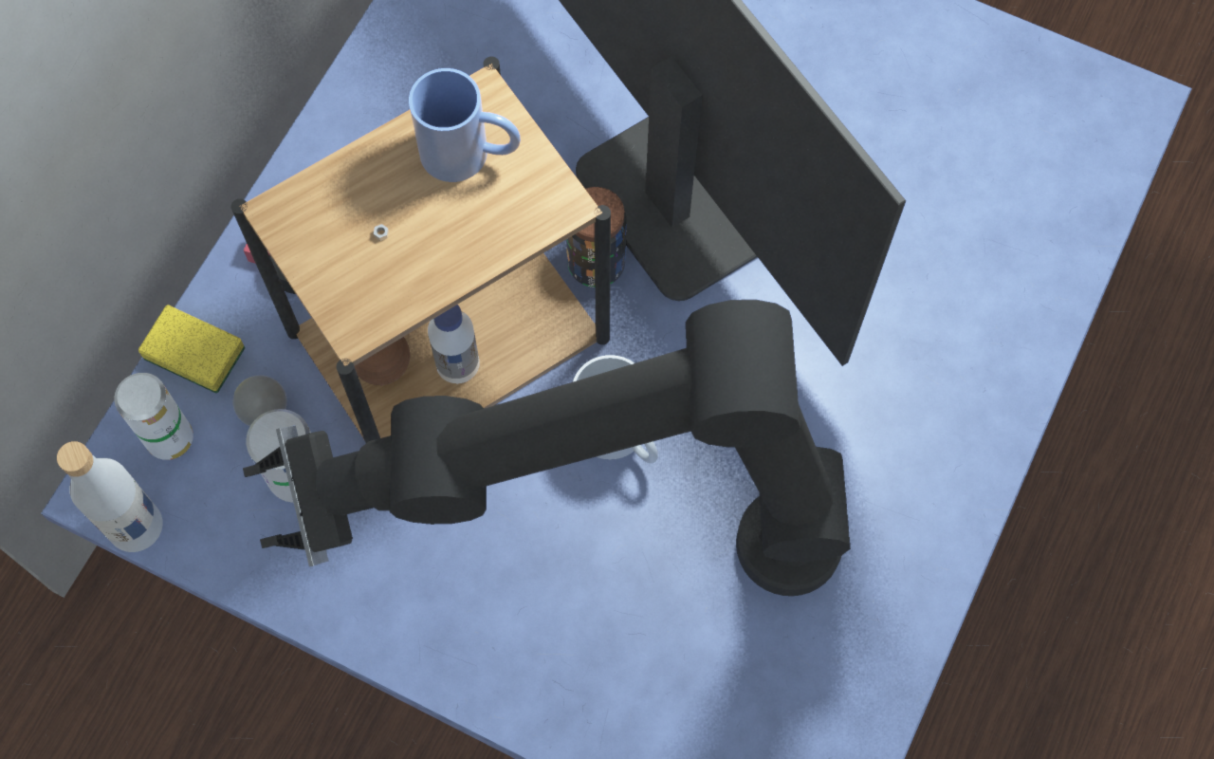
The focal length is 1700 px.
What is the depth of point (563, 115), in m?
2.02
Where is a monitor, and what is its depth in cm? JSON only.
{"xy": [741, 157], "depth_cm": 171.5}
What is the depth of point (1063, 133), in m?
2.01
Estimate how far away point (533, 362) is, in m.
1.89
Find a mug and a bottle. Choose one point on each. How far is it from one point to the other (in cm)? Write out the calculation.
Mug: pixel (450, 108), depth ≈ 163.2 cm
Bottle: pixel (110, 498), depth ≈ 168.6 cm
Offset in the image plane ≈ 51.2 cm
Depth offset = 168.6 - 163.2 = 5.4 cm
Distance = √(offset in the image plane² + depth offset²) = √(51.2² + 5.4²) = 51.5 cm
